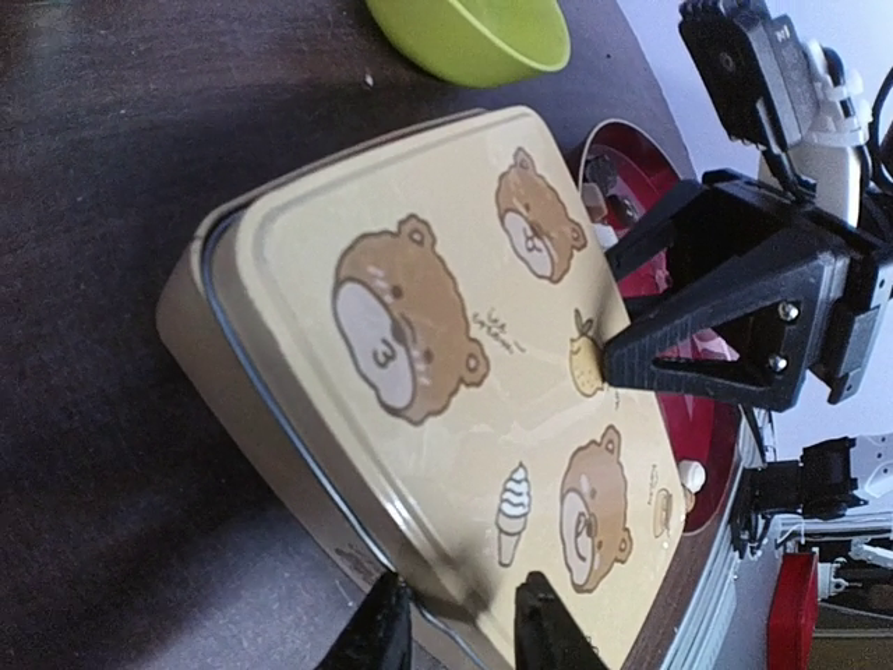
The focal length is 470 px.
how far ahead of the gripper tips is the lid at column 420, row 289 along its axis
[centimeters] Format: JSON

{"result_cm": 2.7}

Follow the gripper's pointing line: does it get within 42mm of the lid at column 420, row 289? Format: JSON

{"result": false}

